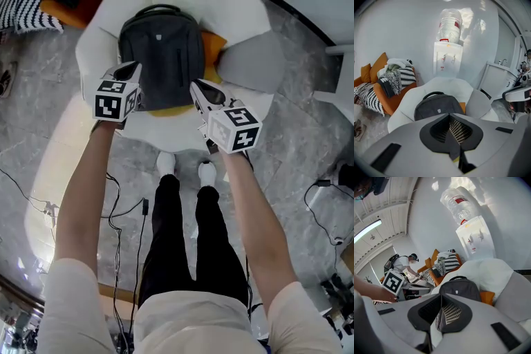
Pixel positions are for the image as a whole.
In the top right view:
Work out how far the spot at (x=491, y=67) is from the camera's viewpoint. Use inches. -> 27.9 in.
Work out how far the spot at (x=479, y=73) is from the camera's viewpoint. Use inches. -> 36.0 in.
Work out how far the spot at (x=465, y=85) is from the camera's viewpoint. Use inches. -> 18.1 in.
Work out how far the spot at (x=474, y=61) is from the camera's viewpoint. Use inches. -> 31.2 in.
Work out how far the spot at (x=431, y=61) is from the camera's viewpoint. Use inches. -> 30.0 in.
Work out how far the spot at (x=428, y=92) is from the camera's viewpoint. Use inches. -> 16.8 in.
